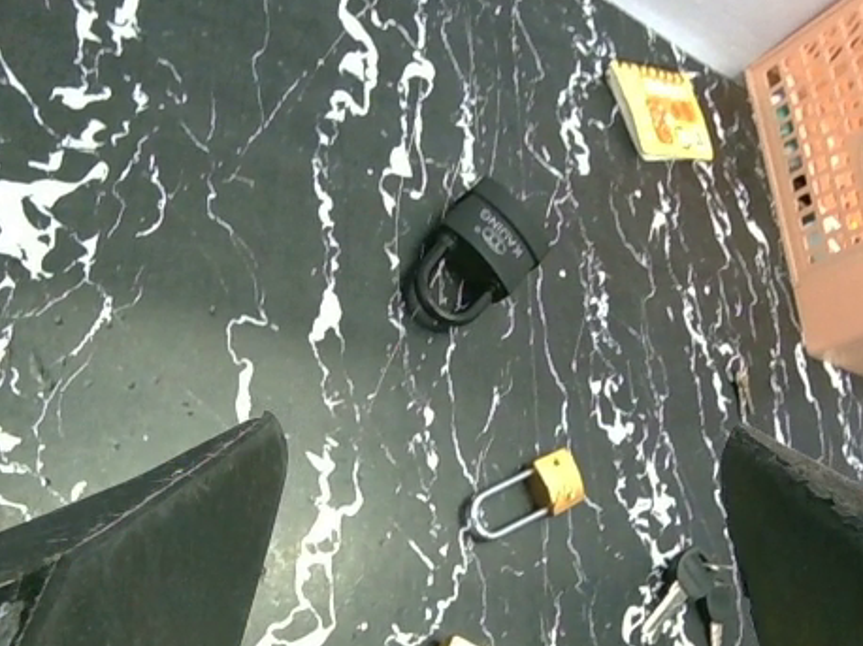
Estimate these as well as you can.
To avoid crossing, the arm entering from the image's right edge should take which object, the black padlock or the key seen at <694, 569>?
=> the key
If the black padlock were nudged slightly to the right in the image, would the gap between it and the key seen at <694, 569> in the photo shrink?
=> yes
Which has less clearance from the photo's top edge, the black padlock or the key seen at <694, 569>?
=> the black padlock
